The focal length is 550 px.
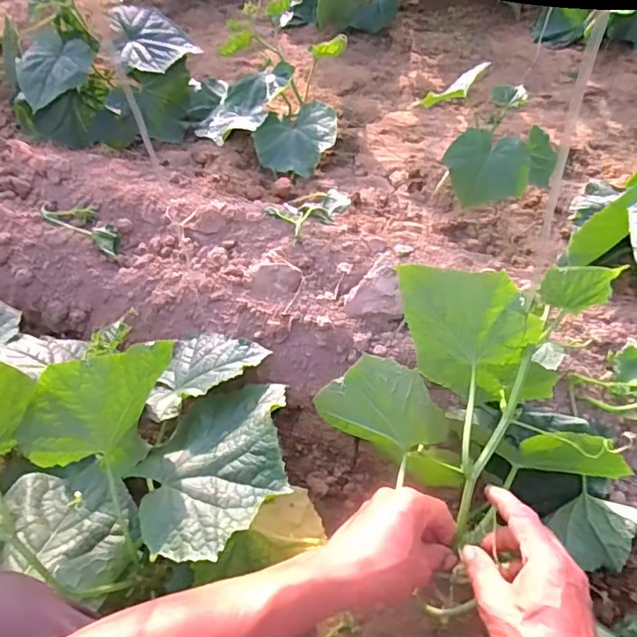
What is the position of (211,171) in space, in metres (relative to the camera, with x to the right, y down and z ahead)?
(-0.220, -0.304, 1.141)

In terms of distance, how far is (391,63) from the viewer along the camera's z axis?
4.475 ft

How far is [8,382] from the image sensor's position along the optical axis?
0.53 meters

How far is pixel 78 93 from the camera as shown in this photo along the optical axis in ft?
3.86

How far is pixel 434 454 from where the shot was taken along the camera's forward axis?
2.026 feet

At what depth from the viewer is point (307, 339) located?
77.2cm

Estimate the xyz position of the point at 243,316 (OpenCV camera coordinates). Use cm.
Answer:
(-11.0, -0.4, 80.7)

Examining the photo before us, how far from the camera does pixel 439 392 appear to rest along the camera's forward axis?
713mm

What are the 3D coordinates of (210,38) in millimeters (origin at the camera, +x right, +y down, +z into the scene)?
(-283, -734, 1446)

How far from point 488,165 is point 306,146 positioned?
0.39 meters

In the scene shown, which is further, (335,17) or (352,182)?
(335,17)

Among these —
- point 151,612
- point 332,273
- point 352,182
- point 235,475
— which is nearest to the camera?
point 151,612

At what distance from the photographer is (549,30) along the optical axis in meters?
1.33

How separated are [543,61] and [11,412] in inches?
52.81

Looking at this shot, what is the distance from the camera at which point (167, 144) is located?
3.956 feet

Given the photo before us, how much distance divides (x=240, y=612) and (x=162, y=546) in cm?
25.2

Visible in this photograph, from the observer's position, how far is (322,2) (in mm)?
1376

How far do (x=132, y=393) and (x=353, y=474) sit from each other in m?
0.32

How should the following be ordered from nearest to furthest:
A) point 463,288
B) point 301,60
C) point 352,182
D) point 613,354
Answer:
point 463,288, point 613,354, point 352,182, point 301,60

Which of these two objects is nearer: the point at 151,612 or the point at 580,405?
the point at 151,612

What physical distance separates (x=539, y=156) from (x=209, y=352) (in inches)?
26.08

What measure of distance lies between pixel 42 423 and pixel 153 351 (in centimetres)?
13.6

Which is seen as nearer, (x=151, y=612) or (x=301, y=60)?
(x=151, y=612)
